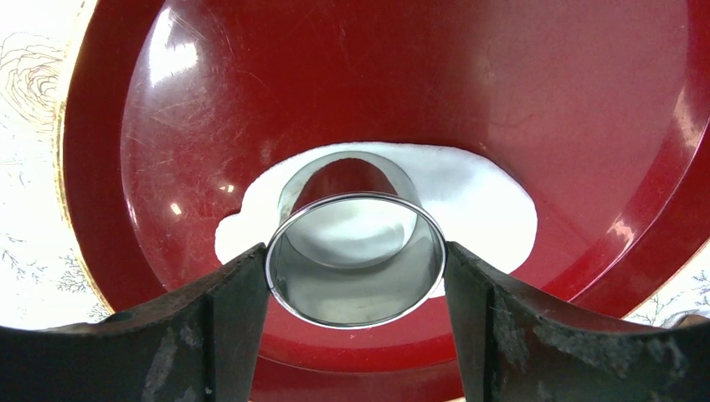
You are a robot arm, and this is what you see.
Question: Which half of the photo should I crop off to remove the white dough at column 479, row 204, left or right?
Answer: right

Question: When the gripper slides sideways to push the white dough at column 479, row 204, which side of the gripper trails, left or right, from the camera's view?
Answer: left

